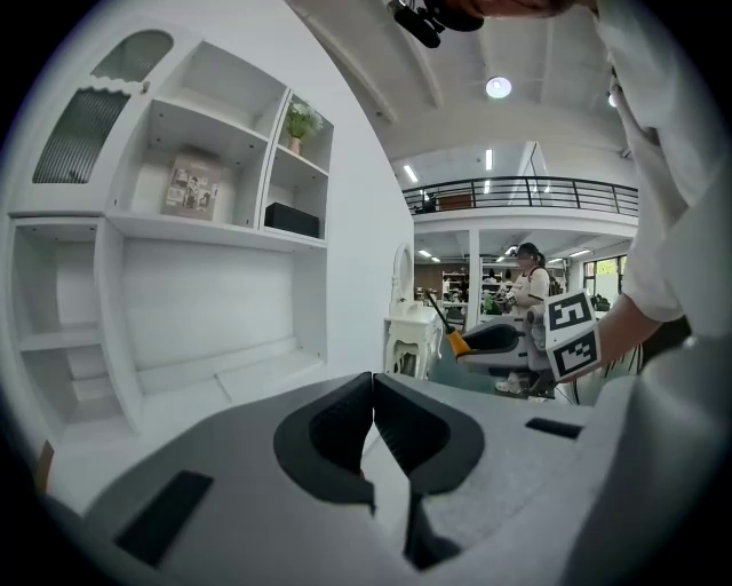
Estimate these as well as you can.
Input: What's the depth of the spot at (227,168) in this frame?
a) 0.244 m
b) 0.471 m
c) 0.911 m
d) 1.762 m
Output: b
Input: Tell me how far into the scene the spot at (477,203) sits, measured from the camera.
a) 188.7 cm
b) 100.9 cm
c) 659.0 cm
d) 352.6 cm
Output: d
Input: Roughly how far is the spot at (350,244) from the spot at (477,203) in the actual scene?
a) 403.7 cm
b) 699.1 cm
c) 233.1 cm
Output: a
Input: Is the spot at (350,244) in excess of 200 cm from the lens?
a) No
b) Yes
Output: a
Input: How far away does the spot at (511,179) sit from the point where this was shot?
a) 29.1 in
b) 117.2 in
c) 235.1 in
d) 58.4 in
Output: b
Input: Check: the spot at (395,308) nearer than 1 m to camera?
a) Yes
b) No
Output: b
